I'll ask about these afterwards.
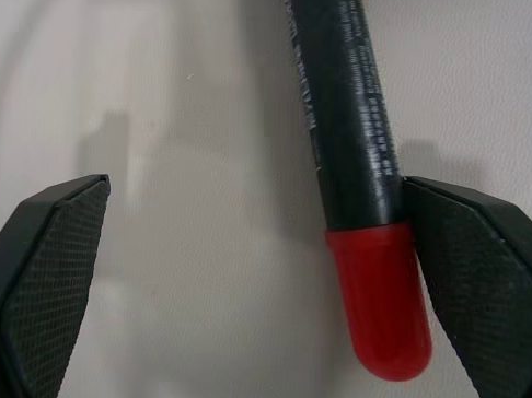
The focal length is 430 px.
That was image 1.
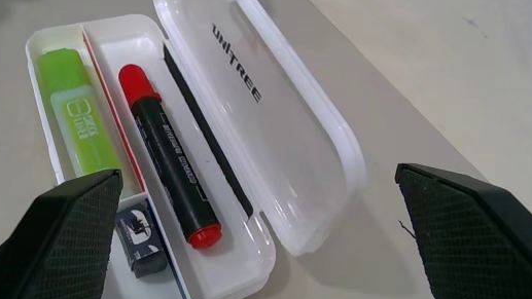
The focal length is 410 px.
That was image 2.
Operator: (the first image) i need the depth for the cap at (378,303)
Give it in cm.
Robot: Roughly 9.0 cm.
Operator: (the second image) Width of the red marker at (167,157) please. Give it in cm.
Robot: Roughly 1.7 cm.
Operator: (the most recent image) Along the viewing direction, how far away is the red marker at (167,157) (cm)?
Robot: Roughly 21.2 cm.
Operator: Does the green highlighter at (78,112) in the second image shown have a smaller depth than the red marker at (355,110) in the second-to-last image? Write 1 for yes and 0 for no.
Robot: 0
